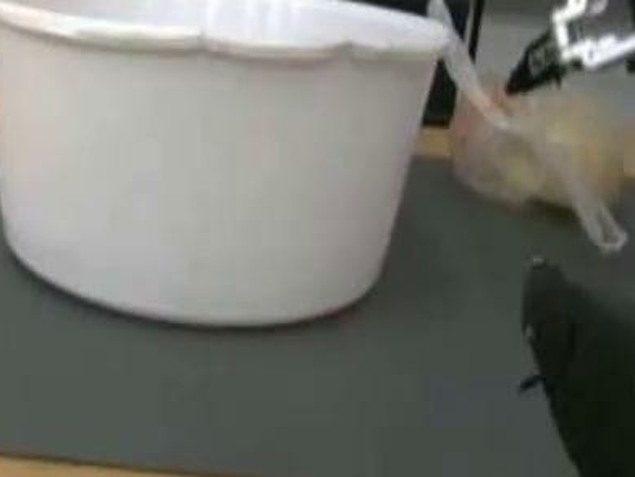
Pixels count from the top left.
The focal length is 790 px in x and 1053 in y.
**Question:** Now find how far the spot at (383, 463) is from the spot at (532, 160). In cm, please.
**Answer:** 29.7 cm

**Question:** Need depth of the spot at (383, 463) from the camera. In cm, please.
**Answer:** 28.4 cm

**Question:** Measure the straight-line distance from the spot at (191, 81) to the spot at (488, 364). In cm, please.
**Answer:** 16.2 cm

